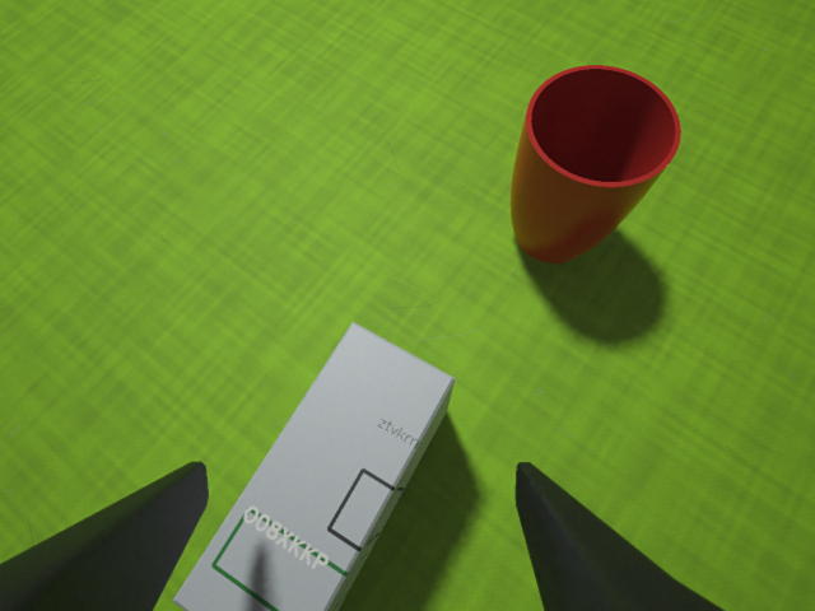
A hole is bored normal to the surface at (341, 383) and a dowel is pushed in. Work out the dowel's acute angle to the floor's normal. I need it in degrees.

0

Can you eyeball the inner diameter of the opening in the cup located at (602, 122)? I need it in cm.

4.2

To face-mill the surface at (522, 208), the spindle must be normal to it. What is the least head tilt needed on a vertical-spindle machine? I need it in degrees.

85

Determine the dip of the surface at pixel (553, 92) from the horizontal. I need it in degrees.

90

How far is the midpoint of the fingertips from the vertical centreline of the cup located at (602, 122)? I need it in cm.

12.1

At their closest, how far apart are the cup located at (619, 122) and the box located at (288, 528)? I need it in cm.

6.5

